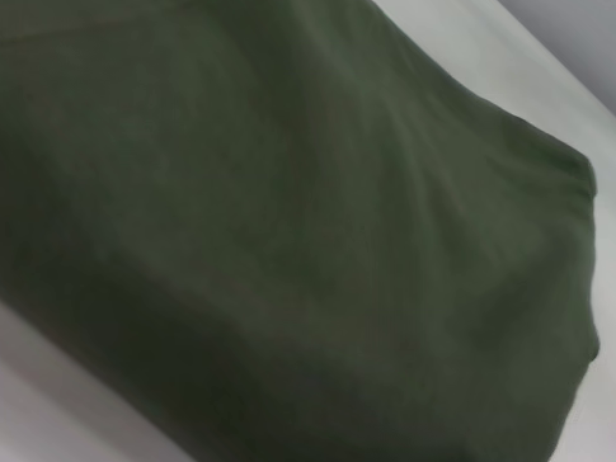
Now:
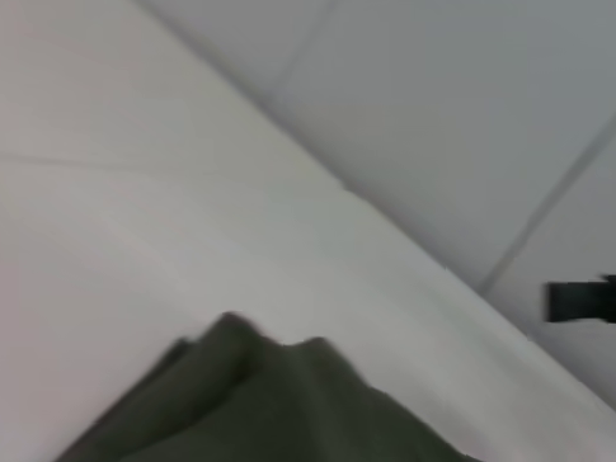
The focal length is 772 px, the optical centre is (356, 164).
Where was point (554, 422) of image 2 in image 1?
[539, 98]
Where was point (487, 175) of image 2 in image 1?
out of view
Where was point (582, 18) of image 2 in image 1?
out of view
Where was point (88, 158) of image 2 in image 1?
out of view
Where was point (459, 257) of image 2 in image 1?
out of view
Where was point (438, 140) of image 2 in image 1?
out of view
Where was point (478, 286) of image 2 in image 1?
out of view
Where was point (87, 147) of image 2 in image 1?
out of view
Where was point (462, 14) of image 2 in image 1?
out of view
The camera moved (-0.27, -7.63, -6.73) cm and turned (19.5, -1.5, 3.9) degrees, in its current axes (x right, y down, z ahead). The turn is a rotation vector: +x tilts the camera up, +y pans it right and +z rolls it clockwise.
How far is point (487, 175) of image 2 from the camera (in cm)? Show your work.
Match in image 1: out of view, so can't triangulate
Depth by eye ~ 93.0 cm
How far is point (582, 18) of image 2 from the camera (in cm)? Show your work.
Match in image 1: out of view, so can't triangulate
Depth by eye ~ 89.1 cm
